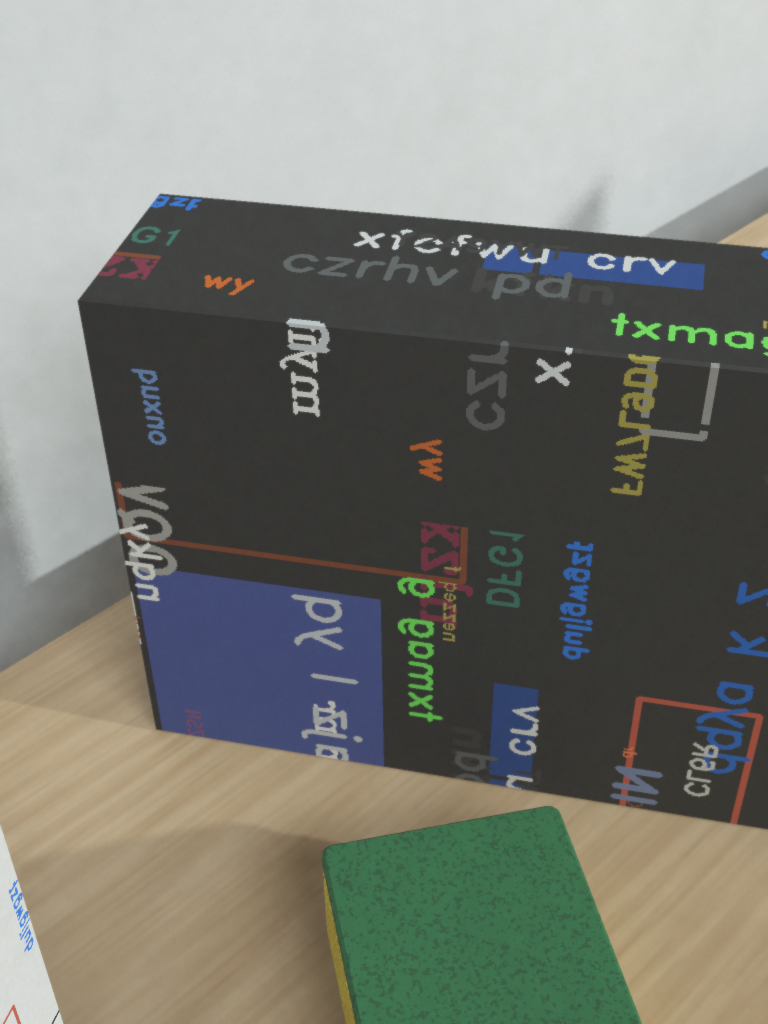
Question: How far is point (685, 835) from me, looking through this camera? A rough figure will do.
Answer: Estimated at 16 in.

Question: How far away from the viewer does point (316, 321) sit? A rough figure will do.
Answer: It's about 13 in away.

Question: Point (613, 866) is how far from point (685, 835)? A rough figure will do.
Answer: They're about 1 in apart.

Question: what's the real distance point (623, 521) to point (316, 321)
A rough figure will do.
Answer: About 4 in apart.

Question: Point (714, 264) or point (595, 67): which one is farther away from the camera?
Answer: It would be point (595, 67).

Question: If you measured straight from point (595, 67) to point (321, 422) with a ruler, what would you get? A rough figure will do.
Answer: About 15 in apart.

